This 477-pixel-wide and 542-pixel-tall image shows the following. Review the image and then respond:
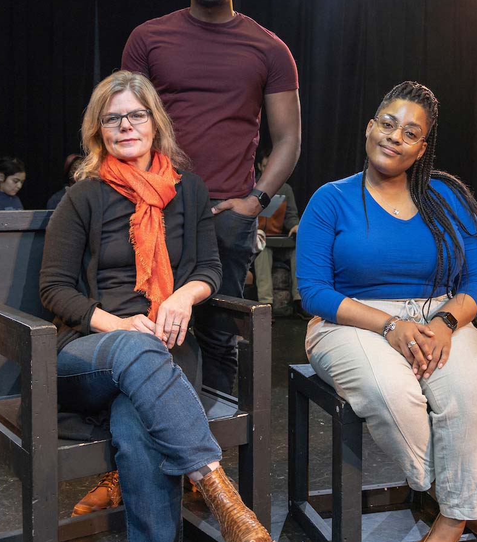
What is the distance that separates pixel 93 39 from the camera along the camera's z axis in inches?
228

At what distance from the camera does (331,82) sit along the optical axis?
6.40m

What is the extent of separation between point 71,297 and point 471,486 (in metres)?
1.00

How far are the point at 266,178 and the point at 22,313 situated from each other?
34.6 inches

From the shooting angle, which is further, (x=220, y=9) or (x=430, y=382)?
(x=220, y=9)

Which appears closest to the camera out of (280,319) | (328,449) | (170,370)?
(170,370)

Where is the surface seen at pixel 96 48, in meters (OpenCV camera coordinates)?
(-1.13, -1.77, 5.82)

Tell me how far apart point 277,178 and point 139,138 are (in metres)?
0.50

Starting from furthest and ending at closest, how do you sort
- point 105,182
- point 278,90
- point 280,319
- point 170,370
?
point 280,319
point 278,90
point 105,182
point 170,370

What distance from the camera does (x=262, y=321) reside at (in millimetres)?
1660

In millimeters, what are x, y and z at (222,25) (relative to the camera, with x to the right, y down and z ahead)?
(-48, -712, 2104)

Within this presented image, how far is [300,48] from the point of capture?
20.4 feet

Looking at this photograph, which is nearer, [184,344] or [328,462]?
[184,344]

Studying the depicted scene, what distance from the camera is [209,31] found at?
2.09 metres

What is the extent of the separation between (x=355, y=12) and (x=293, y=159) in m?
4.67

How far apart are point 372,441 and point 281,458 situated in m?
0.39

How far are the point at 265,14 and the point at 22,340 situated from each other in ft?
17.3

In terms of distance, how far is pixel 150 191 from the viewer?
1.78 meters

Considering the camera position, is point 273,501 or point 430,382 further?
point 273,501

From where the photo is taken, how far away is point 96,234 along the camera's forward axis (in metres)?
1.74

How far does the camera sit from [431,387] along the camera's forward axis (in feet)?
5.62

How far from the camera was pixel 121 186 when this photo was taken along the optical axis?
1.79 meters

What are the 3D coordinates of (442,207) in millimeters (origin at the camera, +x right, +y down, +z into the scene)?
(540, -168, 1923)
